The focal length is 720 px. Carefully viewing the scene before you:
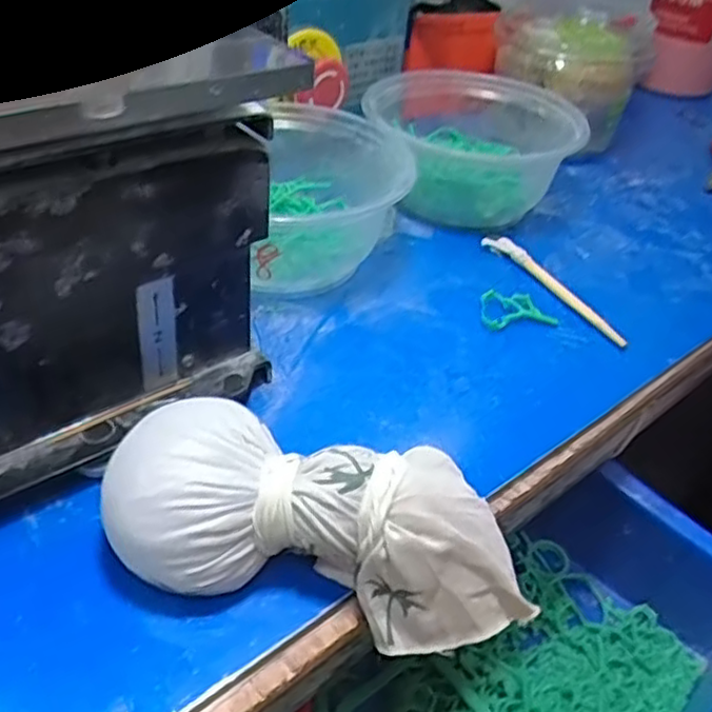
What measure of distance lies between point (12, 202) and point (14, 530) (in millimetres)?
118

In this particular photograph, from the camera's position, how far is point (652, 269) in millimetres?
426

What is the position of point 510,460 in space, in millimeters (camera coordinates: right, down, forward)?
(65, 44, 301)

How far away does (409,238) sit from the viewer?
1.404 feet

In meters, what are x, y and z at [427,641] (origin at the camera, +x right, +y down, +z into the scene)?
(0.024, 0.095, 0.237)

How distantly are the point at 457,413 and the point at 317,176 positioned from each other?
186 mm

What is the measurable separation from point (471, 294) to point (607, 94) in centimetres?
21.5

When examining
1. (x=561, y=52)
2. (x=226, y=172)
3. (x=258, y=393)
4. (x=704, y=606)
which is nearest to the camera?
(x=226, y=172)

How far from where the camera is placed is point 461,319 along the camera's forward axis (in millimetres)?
368

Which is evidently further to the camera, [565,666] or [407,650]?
[565,666]

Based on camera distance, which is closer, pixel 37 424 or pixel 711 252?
pixel 37 424

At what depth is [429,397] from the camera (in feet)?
1.07

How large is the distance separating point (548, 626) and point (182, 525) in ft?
0.83

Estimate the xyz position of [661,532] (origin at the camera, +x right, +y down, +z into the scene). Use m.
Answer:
(0.159, 0.092, 0.372)

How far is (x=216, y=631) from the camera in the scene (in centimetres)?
23.2

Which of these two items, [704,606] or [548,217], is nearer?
[704,606]

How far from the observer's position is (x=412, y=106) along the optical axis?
0.49 meters

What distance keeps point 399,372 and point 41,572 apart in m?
0.17

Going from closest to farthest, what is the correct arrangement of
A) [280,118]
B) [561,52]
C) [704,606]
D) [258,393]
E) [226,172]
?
[226,172] < [258,393] < [704,606] < [280,118] < [561,52]

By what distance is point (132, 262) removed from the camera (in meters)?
0.24

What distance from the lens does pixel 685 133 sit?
1.825ft

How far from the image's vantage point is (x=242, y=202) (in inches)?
10.29
